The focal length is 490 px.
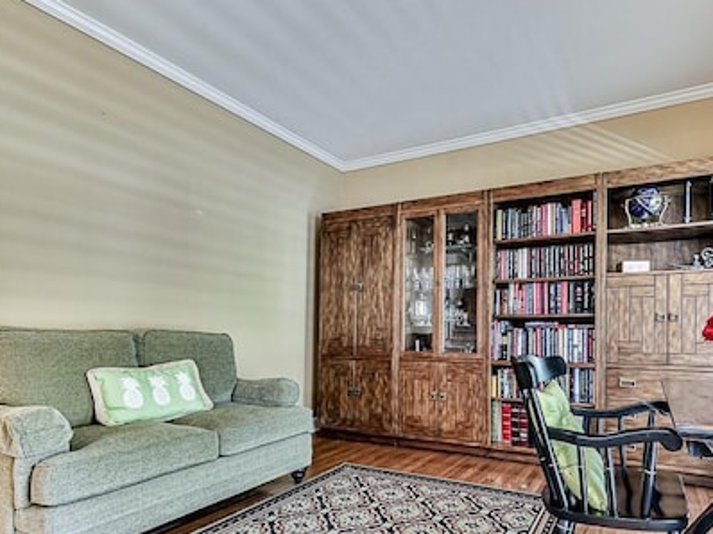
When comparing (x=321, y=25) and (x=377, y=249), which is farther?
(x=377, y=249)

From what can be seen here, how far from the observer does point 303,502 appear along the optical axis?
2611 mm

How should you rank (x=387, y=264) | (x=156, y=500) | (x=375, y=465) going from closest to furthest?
(x=156, y=500)
(x=375, y=465)
(x=387, y=264)

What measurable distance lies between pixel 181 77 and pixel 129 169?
2.53 feet

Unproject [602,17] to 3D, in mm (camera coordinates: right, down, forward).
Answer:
(1368, -1370, 2616)

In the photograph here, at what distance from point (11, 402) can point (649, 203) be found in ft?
12.2

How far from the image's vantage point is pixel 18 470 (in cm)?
197

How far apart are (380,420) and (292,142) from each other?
2.53 m

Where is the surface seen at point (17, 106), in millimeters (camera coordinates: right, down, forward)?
(-1709, -808, 2810)

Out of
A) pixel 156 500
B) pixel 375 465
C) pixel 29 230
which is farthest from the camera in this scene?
pixel 375 465

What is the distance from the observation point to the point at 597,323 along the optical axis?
311 cm

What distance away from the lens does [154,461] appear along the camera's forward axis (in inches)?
86.6

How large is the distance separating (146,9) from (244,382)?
2.26 metres

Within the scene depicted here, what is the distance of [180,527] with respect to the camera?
2.41 meters

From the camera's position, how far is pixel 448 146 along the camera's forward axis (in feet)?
14.6

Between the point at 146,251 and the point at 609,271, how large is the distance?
10.3 ft

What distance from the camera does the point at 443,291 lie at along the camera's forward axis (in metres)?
3.86

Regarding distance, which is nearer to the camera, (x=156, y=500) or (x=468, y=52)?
(x=156, y=500)

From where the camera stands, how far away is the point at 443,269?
387 centimetres

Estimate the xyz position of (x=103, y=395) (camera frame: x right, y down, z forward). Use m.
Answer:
(-1.26, 0.66, 2.62)

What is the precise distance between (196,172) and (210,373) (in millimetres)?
1427

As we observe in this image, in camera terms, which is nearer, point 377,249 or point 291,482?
point 291,482

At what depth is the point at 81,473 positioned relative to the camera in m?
1.97
